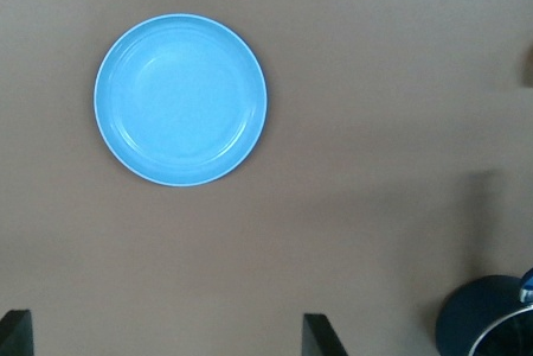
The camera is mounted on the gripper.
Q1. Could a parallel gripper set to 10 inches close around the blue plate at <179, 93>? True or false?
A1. true

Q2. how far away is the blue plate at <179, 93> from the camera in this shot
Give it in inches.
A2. 21.5

